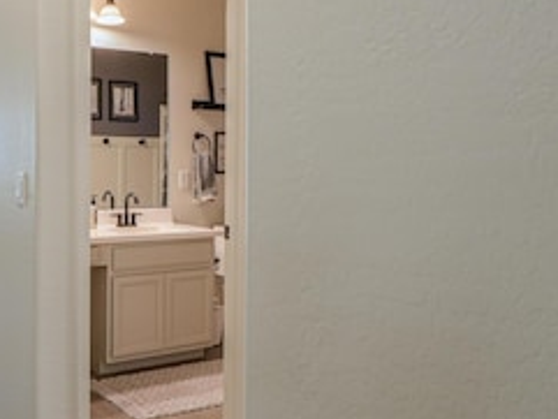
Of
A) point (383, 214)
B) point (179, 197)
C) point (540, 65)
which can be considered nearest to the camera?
point (540, 65)

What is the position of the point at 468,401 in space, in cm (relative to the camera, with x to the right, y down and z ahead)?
(22, 24, 91)

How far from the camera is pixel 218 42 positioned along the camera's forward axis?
436 centimetres

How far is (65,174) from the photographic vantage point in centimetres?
204

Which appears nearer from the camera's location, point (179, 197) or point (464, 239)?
point (464, 239)

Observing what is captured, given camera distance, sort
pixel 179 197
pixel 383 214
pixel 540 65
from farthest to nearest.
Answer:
1. pixel 179 197
2. pixel 383 214
3. pixel 540 65

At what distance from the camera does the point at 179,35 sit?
4152 mm

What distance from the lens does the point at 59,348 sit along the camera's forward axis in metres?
2.06

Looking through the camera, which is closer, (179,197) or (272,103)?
(272,103)

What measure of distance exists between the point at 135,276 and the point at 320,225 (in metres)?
2.52

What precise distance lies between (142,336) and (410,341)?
2.73 m

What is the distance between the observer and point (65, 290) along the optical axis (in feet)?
6.78

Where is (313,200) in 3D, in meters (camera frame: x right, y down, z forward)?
(0.04, -0.02, 1.07)

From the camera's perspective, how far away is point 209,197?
172 inches

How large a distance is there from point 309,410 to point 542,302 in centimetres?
43

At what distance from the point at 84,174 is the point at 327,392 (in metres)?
1.32

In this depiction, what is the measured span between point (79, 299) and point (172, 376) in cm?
161

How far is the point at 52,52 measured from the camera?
1961mm

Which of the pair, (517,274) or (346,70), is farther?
(346,70)

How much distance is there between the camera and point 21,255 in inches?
81.7

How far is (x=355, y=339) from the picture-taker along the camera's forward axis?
40.7 inches

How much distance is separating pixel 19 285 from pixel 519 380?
1739 mm

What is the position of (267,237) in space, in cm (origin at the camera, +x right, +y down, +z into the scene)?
(-3, 5, 115)
